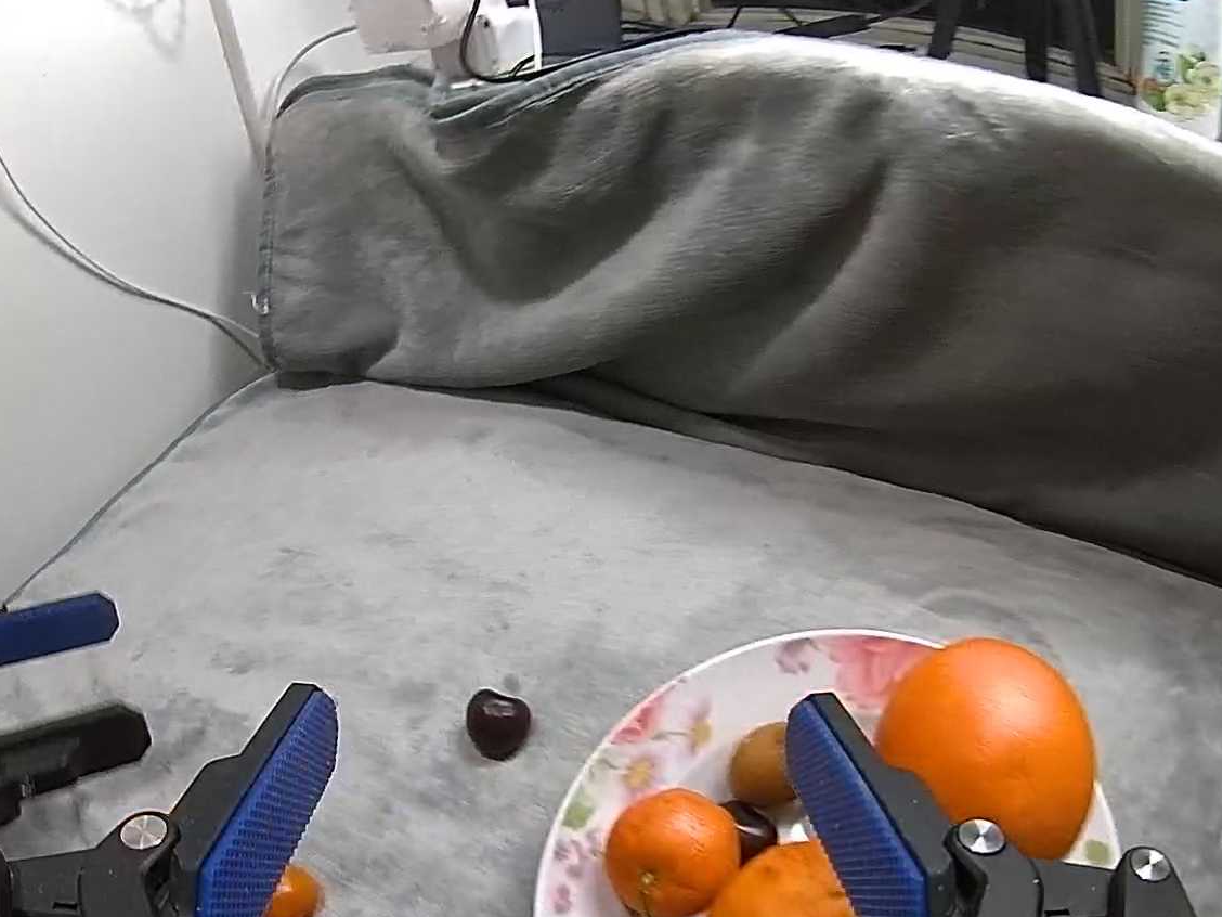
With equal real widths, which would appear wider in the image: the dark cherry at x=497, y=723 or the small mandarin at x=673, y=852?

the small mandarin

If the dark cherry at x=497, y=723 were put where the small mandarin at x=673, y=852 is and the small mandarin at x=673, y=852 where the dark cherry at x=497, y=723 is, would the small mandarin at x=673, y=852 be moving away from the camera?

yes

